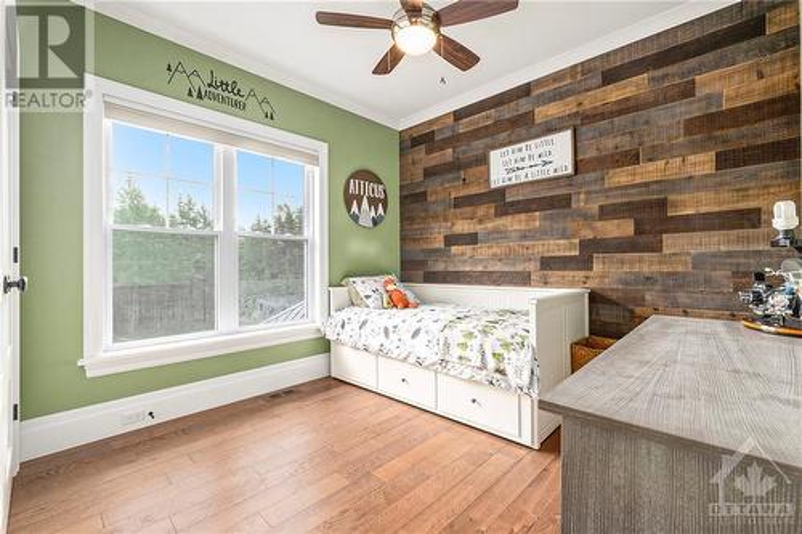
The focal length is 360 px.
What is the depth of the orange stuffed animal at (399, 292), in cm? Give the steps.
Opposite edges: (384, 279), (415, 307)
True size: about 38.8 cm
Apparent size = sqrt((415 - 384)^2 + (307 - 279)^2) = 42 px
Distance from the camera = focal length * true size / apparent size = 360 * 38.8 / 42 = 332.6 cm
